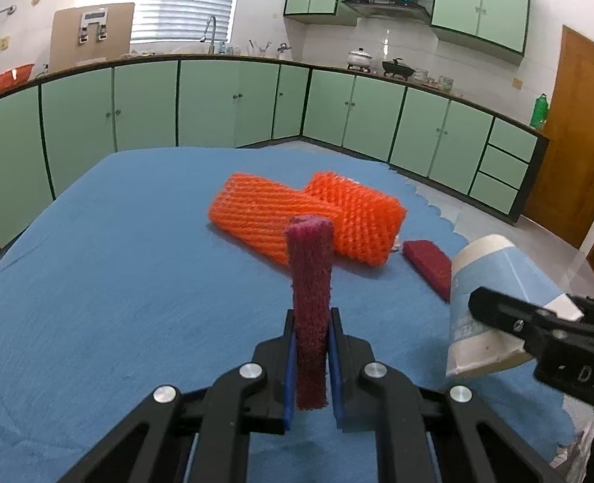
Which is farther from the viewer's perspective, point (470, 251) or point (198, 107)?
point (198, 107)

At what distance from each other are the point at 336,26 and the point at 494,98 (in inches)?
69.71

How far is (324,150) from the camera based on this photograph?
2.379 meters

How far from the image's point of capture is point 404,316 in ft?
0.655

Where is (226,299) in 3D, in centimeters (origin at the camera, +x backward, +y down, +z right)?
(-19.8, 4.2, -5.2)

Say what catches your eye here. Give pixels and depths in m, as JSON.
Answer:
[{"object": "blue-covered table", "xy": [105, 270], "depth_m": 0.203}, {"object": "cup", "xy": [491, 270], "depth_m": 0.125}]

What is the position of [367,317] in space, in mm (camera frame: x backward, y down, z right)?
(-197, 56, 52)

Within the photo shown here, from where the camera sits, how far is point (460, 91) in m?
1.929

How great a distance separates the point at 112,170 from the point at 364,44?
282.6 cm

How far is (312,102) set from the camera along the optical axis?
2.363 metres

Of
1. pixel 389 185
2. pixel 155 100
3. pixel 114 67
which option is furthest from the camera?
pixel 155 100

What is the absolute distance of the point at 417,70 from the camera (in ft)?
5.843

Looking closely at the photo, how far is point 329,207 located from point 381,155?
2166 mm

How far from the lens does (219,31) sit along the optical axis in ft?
5.947

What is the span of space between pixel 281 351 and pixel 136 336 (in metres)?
0.132

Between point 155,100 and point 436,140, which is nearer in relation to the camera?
point 155,100

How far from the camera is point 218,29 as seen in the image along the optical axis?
5.874ft

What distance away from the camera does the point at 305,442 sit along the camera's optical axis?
0.119 m
